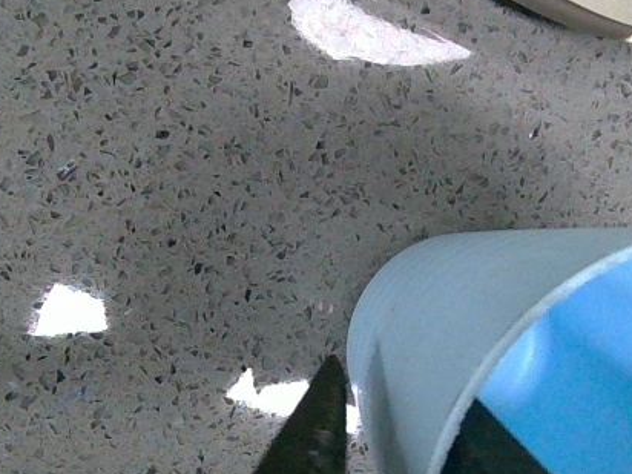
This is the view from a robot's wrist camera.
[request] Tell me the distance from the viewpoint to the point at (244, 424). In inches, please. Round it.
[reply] 6 in
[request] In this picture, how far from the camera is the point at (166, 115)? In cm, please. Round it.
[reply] 14 cm
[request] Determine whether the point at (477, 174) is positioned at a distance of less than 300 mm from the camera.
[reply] Yes
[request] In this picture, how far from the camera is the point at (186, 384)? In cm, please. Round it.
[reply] 14 cm
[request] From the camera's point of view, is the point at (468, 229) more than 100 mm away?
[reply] Yes
